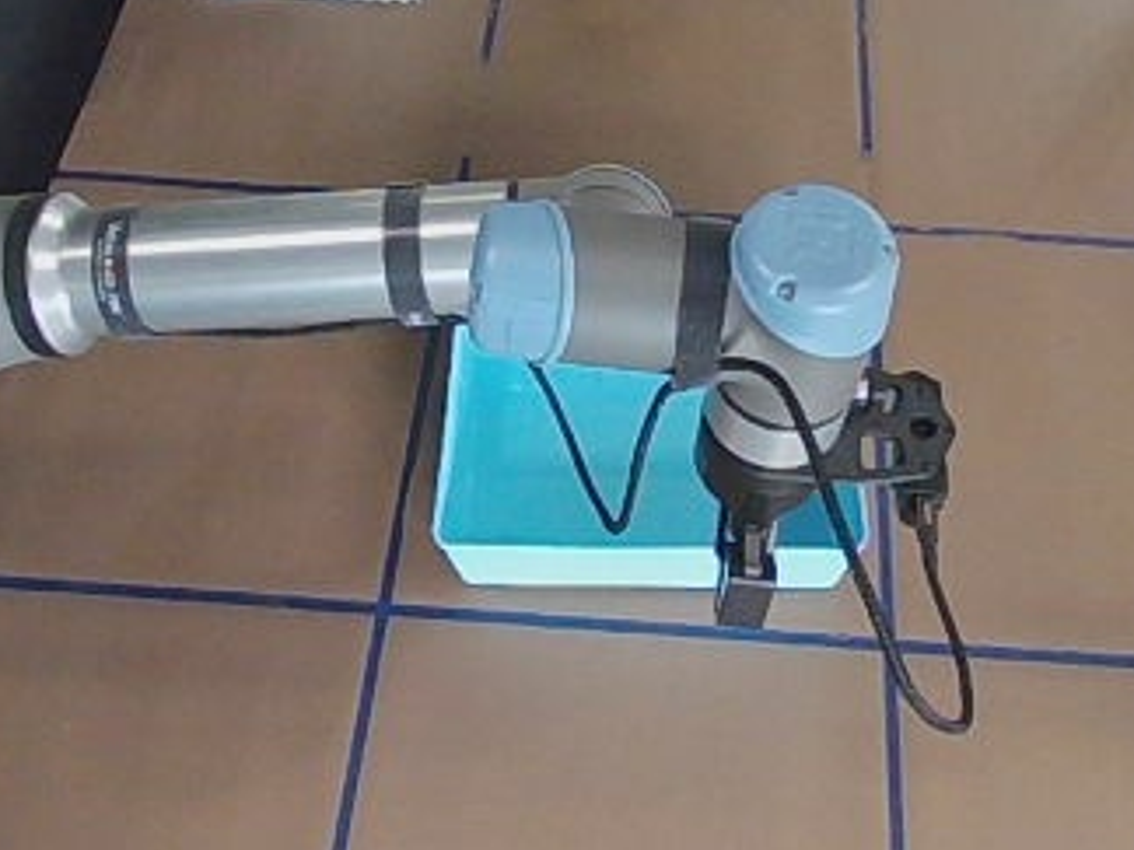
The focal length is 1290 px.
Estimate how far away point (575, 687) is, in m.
0.988
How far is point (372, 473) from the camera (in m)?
1.089
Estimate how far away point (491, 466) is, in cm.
108.9
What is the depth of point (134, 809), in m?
0.939
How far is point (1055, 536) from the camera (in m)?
1.058
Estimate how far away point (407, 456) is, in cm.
109.9
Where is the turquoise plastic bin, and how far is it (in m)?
(551, 477), 1.073 m
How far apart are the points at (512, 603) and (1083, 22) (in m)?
0.868
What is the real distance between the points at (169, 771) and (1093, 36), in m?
1.126
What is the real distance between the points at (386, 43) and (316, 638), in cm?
64.0
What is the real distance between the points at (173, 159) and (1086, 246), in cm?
89.2
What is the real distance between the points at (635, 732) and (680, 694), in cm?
4.5
